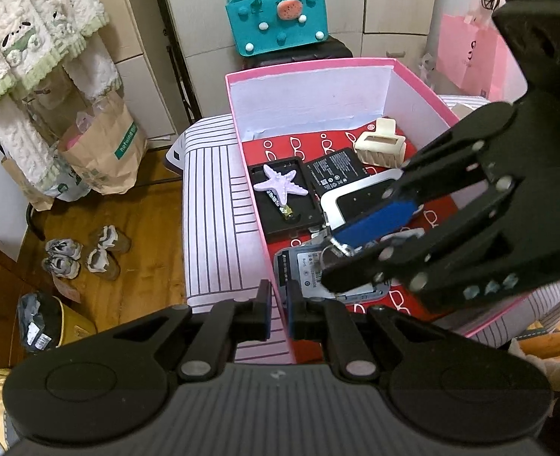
For the paper bag at (103, 154) versus the teal bag at (276, 18), closer to the camera is the teal bag.
For the pink bag at (473, 52) versus the purple starfish at (280, 182), closer to the camera is the purple starfish.
For the black battery at (335, 168) versus the labelled drive at (303, 270), closer to the camera is the labelled drive.
For the surface at (104, 300) versus the surface at (66, 398), closer to the camera is the surface at (66, 398).
For the surface at (112, 233) versus the surface at (338, 117), closer to the camera is the surface at (338, 117).
For the surface at (167, 126) versus the surface at (251, 228), closer to the camera is the surface at (251, 228).
